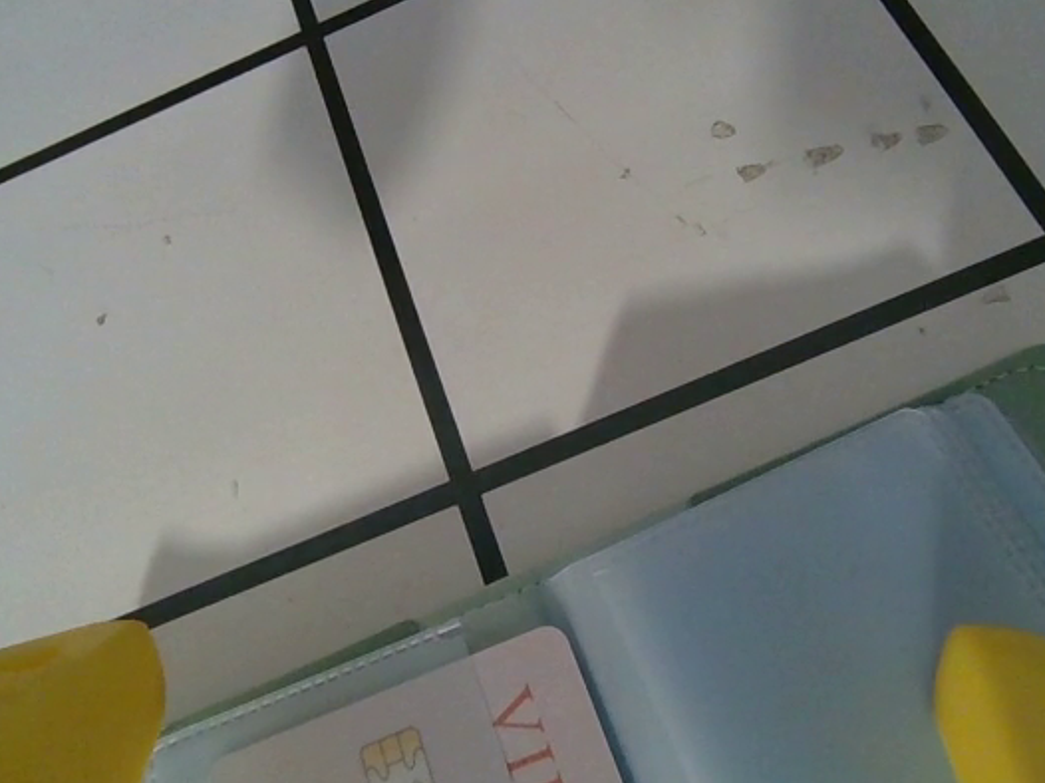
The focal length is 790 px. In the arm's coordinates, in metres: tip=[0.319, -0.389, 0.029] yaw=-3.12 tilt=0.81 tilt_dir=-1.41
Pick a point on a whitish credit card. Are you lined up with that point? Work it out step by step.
Whitish credit card: pixel (479, 772)
Spot straight below the gripper: (560, 663)
Error right in the picture ≈ -0.011 m
Error up in the picture ≈ -0.014 m
Picture right, in the arm's axes = (cos(yaw), sin(yaw)) = (cos(-3.12), sin(-3.12)) = (-1.000, -0.022)
Picture up, in the arm's axes = (-sin(yaw), cos(yaw)) = (0.022, -1.000)
Move = error right * picture right + error up * picture up = -0.011 * (-1.000, -0.022) + (-0.014) * (0.022, -1.000) = (0.011, 0.014) m
Target = tip + move = (0.319, -0.389) + (0.011, 0.014) = (0.330, -0.375) m
Distance to move = sqrt(0.011^2 + 0.014^2) = 0.018 m
Lined up (within 0.02 m)? 0.018 < 0.02, so yes
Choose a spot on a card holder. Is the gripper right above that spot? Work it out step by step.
Card holder: pixel (797, 652)
Spot straight below the gripper: (560, 663)
Error right in the picture ≈ 0.031 m
Error up in the picture ≈ 0.001 m
Picture right, in the arm's axes = (cos(yaw), sin(yaw)) = (cos(-3.12), sin(-3.12)) = (-1.000, -0.022)
Picture up, in the arm's axes = (-sin(yaw), cos(yaw)) = (0.022, -1.000)
Move = error right * picture right + error up * picture up = 0.031 * (-1.000, -0.022) + 0.001 * (0.022, -1.000) = (-0.031, -0.002) m
Target = tip + move = (0.319, -0.389) + (-0.031, -0.002) = (0.288, -0.391) m
Distance to move = sqrt((-0.031)^2 + (-0.002)^2) = 0.031 m
Lined up (within 0.02 m)? 0.031 >= 0.02, so no
